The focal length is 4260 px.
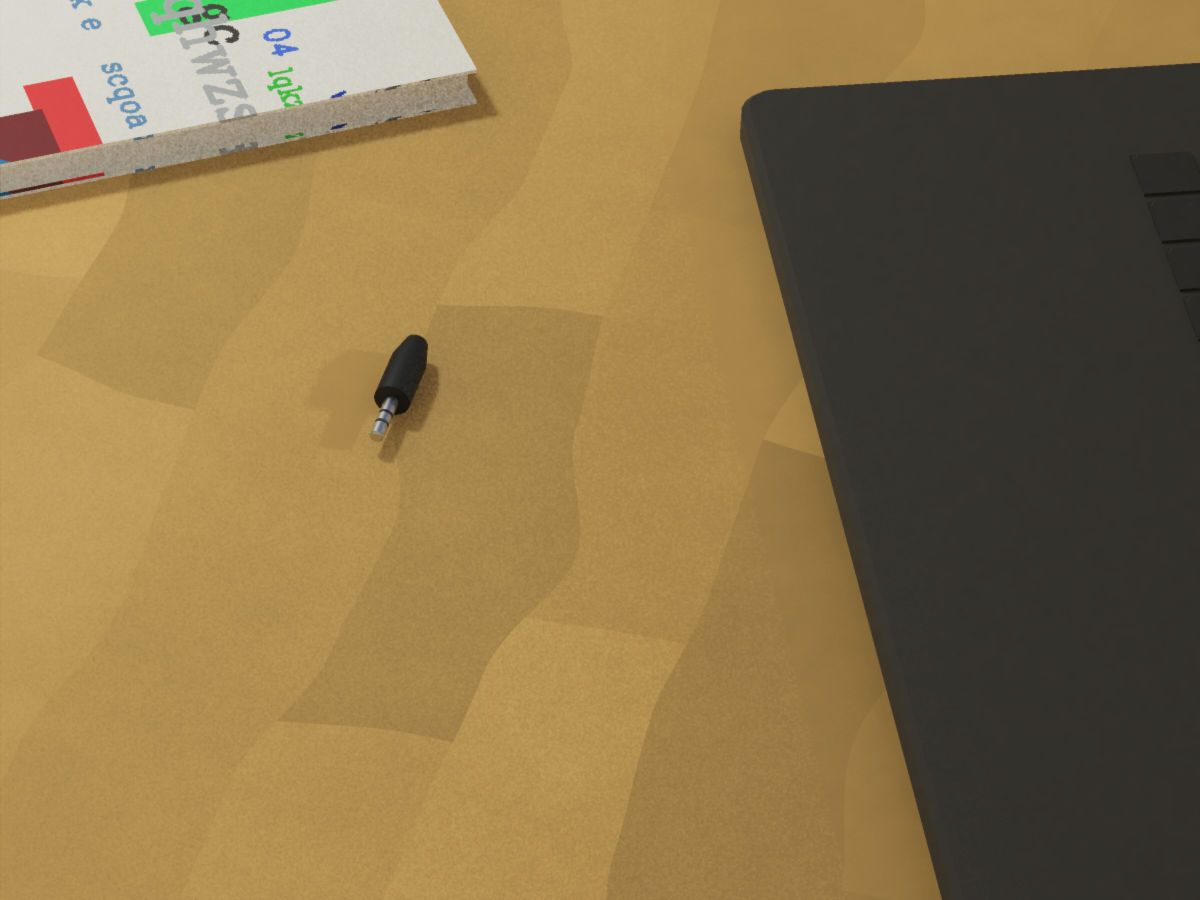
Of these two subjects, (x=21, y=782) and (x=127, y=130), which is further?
(x=127, y=130)

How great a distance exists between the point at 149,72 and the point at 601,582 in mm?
213

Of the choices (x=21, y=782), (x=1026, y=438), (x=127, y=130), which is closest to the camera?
(x=21, y=782)

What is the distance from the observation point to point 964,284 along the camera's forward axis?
105.7cm

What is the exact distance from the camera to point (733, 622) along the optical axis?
3.225 ft

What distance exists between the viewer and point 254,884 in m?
0.919

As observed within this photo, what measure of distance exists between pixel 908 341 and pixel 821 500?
0.052 m

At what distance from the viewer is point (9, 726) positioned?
95.2 centimetres

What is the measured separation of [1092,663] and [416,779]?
0.155 meters

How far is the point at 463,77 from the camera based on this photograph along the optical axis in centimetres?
112.0

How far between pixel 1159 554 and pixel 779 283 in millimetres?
136

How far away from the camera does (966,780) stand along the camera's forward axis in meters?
0.931

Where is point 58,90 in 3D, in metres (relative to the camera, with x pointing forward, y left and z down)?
(1.106, 0.141, -0.093)

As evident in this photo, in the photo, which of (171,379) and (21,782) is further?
(171,379)

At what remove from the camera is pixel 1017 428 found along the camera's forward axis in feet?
3.339

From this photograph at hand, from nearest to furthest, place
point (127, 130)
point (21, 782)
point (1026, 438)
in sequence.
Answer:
point (21, 782), point (1026, 438), point (127, 130)

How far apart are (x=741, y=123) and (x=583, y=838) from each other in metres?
0.250

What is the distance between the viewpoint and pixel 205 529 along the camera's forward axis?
100.1 cm

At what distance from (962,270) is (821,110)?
72 mm

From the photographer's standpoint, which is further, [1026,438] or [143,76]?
[143,76]

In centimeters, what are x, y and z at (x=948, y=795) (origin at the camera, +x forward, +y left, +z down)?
(92.8, -7.6, 7.5)

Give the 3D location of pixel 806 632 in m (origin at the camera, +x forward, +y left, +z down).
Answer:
(0.981, -0.048, 0.042)

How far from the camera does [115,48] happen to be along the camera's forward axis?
3.675ft
